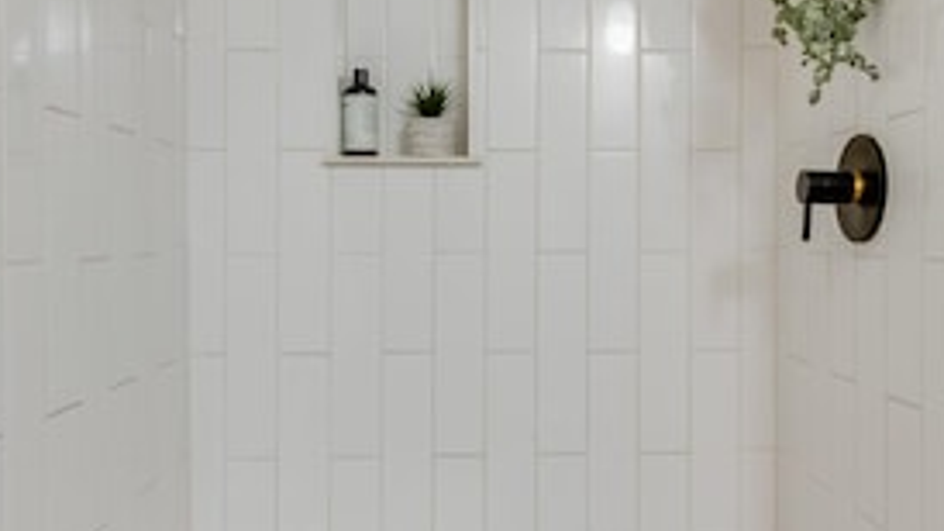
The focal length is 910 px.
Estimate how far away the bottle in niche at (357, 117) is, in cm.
179.3
